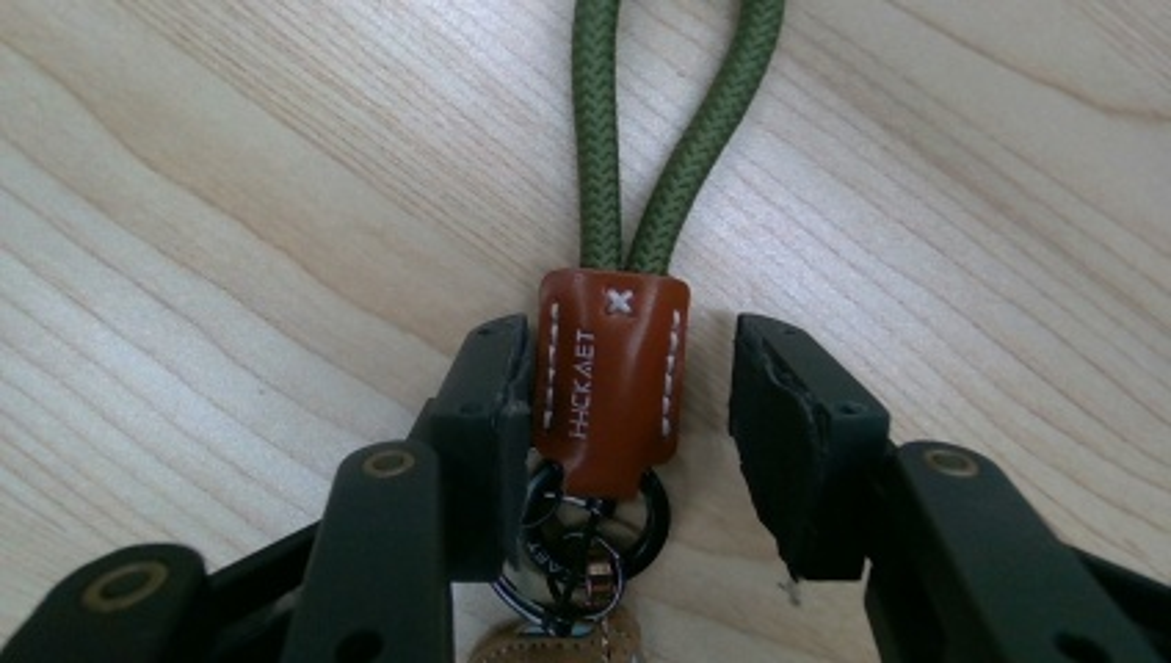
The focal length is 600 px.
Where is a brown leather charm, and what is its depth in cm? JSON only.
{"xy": [611, 324], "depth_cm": 9.7}
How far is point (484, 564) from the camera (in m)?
0.073
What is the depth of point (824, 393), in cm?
7.1
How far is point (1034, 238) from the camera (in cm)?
10.9
